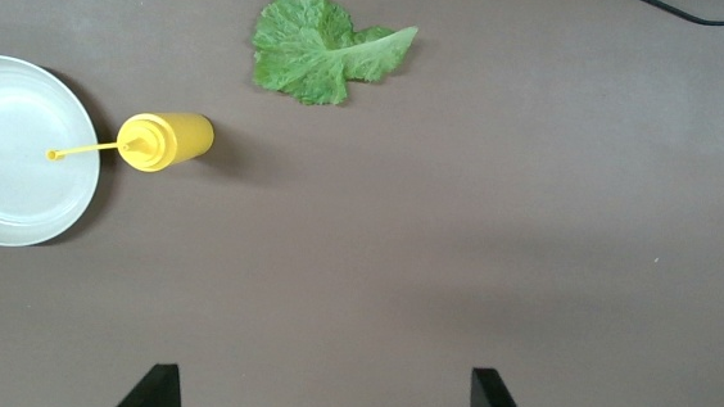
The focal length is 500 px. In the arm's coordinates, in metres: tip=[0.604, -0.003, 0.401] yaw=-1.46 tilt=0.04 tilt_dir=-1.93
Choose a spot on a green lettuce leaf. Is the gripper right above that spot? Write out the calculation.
Green lettuce leaf: at (306, 41)
Spot straight below the gripper: (336, 203)
Gap right in the image ~ -0.029 m
Gap up in the image ~ 0.173 m
Image right, in the arm's axes = (cos(yaw), sin(yaw)) = (cos(-1.46), sin(-1.46)) = (0.111, -0.994)
Image up, in the arm's axes = (-sin(yaw), cos(yaw)) = (0.994, 0.111)
Move = gap right * image right + gap up * image up = -0.029 * (0.111, -0.994) + 0.173 * (0.994, 0.111) = (0.169, 0.048) m
New position = tip + move = (0.604, -0.003) + (0.169, 0.048) = (0.773, 0.045) m
Distance to move = sqrt(0.169**2 + 0.048**2) = 0.176 m
Lined up (within 0.02 m)? 0.176 >= 0.02, so no
